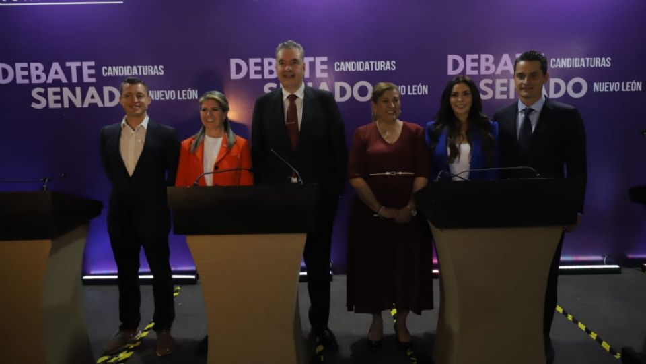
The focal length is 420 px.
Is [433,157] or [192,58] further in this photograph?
[192,58]

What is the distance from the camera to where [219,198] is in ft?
5.48

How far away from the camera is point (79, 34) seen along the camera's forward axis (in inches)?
140

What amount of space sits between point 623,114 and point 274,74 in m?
3.06

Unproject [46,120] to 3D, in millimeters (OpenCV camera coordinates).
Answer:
(-2428, -540, 3662)

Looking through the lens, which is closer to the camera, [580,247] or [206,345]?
[206,345]

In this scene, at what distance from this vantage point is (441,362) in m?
2.03

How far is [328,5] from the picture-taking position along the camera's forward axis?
3521 mm

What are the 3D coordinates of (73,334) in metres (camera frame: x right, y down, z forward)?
(-1.24, 0.76, 2.08)

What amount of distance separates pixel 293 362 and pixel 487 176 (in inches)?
54.7

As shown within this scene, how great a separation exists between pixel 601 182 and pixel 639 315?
1267 millimetres

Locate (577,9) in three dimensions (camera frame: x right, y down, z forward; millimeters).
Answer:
(2158, -1466, 3549)

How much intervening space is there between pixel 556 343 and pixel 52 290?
9.08ft

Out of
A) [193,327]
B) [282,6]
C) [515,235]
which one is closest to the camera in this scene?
[515,235]

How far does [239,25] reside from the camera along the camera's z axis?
3.54 metres

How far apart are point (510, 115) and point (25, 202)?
2.43m

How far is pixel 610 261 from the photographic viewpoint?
3.81 m

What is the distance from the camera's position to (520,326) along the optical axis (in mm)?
1762

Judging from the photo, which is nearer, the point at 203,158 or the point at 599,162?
the point at 203,158

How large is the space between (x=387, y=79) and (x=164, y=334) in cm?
260

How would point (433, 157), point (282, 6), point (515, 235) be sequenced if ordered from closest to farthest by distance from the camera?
point (515, 235), point (433, 157), point (282, 6)

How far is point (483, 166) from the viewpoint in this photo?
7.27 ft

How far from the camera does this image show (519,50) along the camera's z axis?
3.58 m
